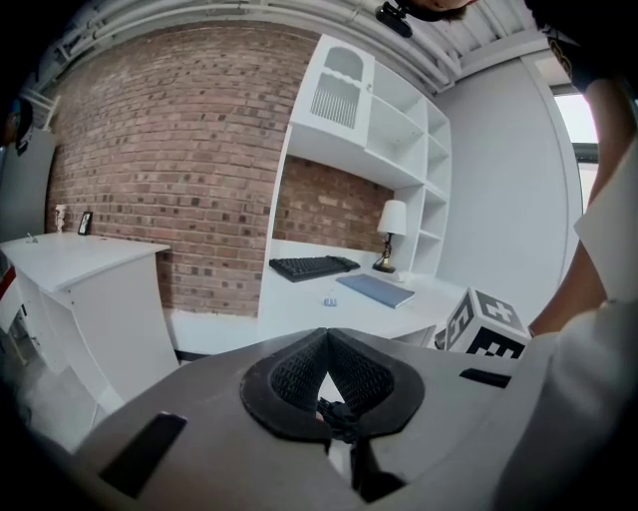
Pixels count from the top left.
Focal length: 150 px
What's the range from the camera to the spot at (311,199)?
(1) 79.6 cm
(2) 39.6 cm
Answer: (1)
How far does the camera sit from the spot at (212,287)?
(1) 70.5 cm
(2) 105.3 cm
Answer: (1)
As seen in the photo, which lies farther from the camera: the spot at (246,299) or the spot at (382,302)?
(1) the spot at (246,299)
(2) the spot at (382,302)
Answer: (1)
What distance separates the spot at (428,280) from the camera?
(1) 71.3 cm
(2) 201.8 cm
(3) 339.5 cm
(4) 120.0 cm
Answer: (1)
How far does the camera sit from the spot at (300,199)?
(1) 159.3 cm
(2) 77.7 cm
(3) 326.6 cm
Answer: (2)
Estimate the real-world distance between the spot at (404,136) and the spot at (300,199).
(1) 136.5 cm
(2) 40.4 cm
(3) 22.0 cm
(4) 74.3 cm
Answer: (4)
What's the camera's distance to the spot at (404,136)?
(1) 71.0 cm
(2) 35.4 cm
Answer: (1)
